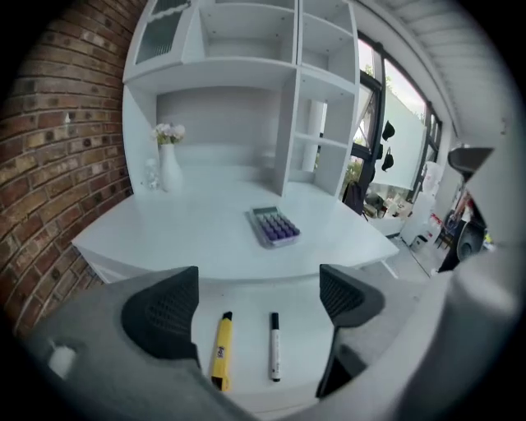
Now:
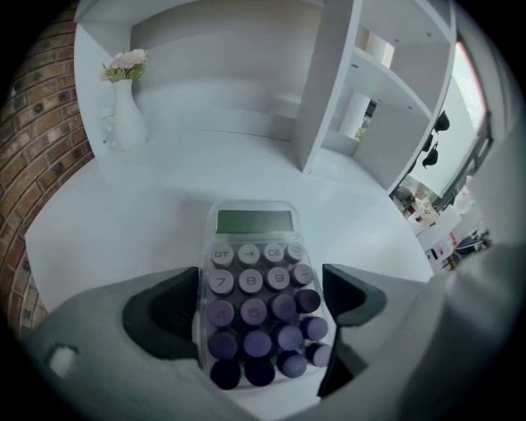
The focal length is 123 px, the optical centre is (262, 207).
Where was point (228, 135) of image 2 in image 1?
[232, 180]
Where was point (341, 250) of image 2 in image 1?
[300, 219]
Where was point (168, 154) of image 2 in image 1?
[199, 192]
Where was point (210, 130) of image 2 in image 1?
[221, 177]
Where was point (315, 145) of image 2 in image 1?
[285, 181]
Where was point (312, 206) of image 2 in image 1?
[286, 208]
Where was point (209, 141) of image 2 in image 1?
[222, 184]
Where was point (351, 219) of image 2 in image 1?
[305, 210]
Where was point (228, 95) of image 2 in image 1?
[230, 154]
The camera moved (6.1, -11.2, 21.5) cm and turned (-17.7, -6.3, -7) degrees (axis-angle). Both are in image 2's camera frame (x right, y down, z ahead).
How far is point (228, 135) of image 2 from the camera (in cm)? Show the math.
Match in image 1: (232, 180)
Lens distortion: too large to triangulate
Estimated depth ≈ 41.5 cm
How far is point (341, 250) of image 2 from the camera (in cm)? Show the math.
Match in image 1: (300, 219)
Lens distortion: too large to triangulate
Estimated depth ≈ 13.3 cm
